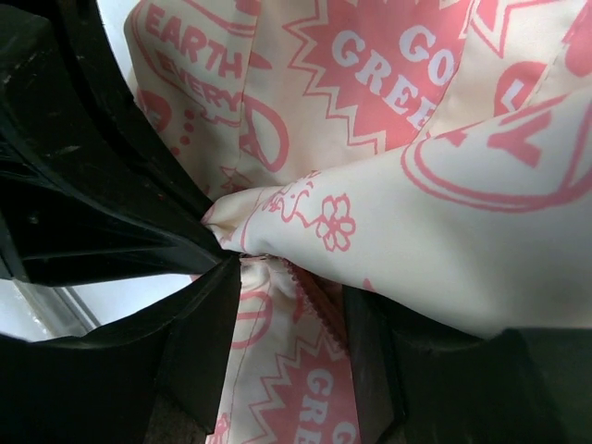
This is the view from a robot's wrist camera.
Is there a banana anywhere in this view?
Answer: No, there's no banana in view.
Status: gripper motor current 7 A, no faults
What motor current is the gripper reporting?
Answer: 7 A
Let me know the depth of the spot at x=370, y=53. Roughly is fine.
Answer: About 0.11m
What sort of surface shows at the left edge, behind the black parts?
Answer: A plain, pale surface
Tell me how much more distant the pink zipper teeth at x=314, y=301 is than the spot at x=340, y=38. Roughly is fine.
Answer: About 0.04m
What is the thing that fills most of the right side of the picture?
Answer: It's cream-coloured fabric printed with pinkish-red words and doodles.
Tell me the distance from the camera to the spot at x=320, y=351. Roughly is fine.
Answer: About 0.14m
